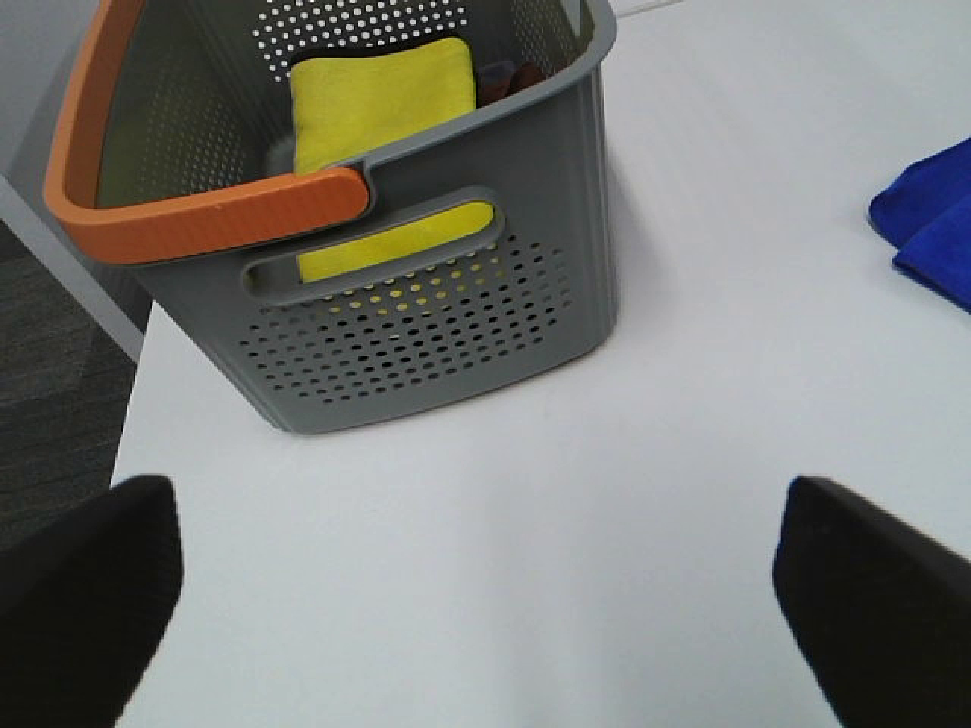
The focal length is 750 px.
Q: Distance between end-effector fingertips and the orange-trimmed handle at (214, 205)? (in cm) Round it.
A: 21 cm.
